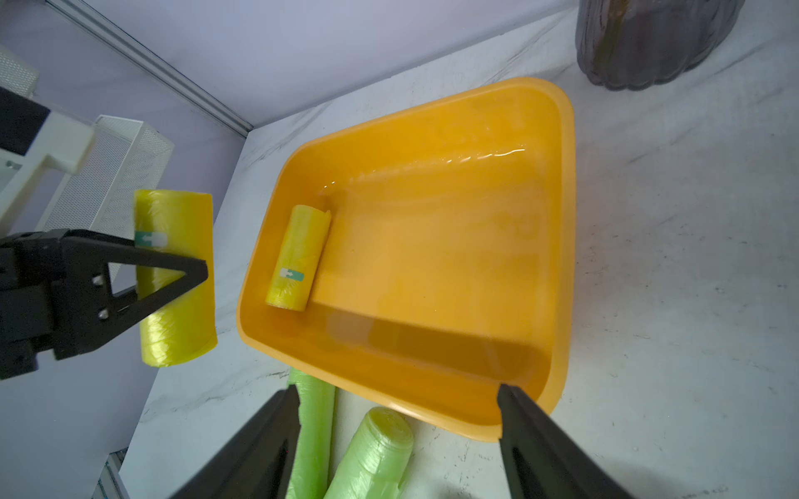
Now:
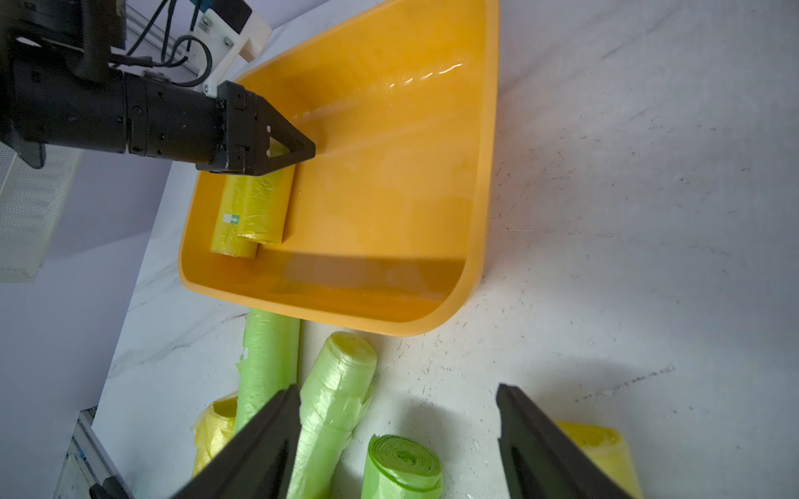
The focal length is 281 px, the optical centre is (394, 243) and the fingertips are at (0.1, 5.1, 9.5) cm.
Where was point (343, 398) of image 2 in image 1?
[382, 482]
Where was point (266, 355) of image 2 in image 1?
[303, 425]
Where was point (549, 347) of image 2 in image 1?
[591, 447]
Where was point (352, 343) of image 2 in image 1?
[390, 422]
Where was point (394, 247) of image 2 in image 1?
[453, 321]
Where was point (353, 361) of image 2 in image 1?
[391, 444]
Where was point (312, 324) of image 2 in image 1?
[349, 393]
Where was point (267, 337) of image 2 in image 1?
[306, 405]
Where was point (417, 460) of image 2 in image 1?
out of view
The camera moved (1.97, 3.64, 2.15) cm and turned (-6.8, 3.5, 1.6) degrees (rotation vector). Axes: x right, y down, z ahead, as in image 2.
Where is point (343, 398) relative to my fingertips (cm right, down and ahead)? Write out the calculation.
Match in image 1: (382, 482)
Lens distortion: small, but non-square pixels can throw off triangulation
Estimated depth ≈ 21.3 cm
Right of the camera ≈ -3.9 cm
Down from the camera ≈ 10.9 cm
Offset = (right, down, depth) − fingertips = (-3.9, 10.9, 21.3) − (0.1, 5.1, 9.5) = (-4.0, 5.8, 11.8) cm
Between the fingers? no
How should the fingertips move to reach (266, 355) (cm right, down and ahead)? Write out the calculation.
Match in image 1: (303, 425)
Lens distortion: small, but non-square pixels can throw off triangulation
Estimated depth ≈ 26.4 cm
Right of the camera ≈ -12.1 cm
Down from the camera ≈ 9.8 cm
Offset = (right, down, depth) − fingertips = (-12.1, 9.8, 26.4) − (0.1, 5.1, 9.5) = (-12.2, 4.7, 16.9) cm
Between the fingers? no
